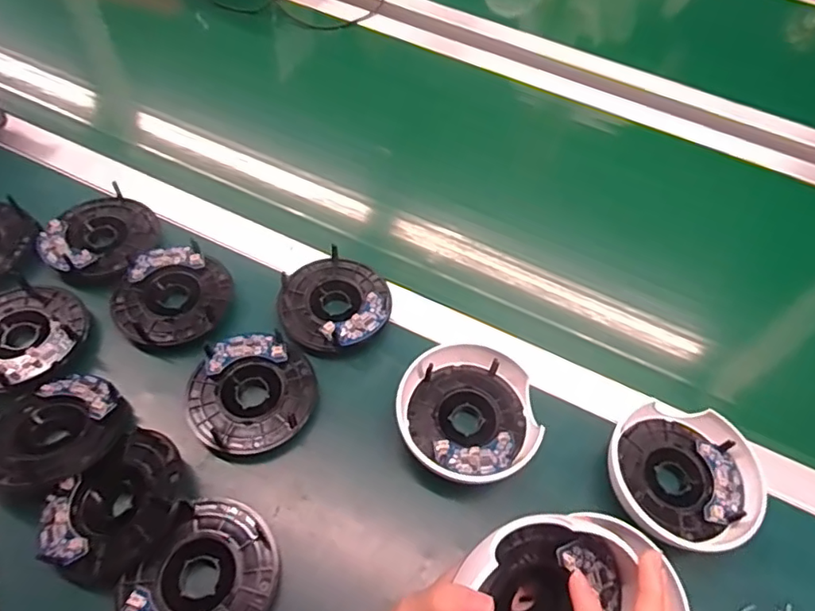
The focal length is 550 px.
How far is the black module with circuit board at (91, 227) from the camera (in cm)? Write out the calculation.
Edge pixels: (54, 270), (142, 203)
True span ≈ 10.6 cm
Span in pixels = √((142 − 54)² + (270 − 203)²) = 111 px
Depth = focal length × true span / span in pixels = 550 × 10.6 / 111 = 52.5 cm
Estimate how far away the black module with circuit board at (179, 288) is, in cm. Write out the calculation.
Edge pixels: (111, 295), (234, 295)
True span ≈ 11.0 cm
Span in pixels = 234 − 111 = 123 px
Depth = focal length × true span / span in pixels = 550 × 11.0 / 123 = 49.2 cm
